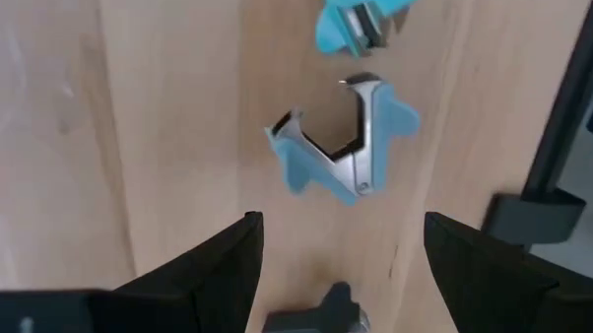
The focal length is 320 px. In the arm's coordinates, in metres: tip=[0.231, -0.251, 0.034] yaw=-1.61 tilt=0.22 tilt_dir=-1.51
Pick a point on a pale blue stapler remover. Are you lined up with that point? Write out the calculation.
Pale blue stapler remover: pixel (349, 170)
Where the gripper would land: (320, 187)
Offset right in the image ≈ 0.009 m
Offset up in the image ≈ 0.012 m
Image right, in the arm's axes = (cos(yaw), sin(yaw)) = (cos(-1.61), sin(-1.61)) = (-0.039, -0.999)
Image up, in the arm's axes = (-sin(yaw), cos(yaw)) = (0.999, -0.039)
Move = offset right · image right + offset up · image up = 0.009 · (-0.039, -0.999) + 0.012 · (0.999, -0.039) = (0.012, -0.009) m
Target = tip + move = (0.231, -0.251) + (0.012, -0.009) = (0.243, -0.260) m
Length of the move = √(0.012² + (-0.009)²) = 0.015 m
Lined up (within 0.02 m)? 0.015 < 0.02, so yes
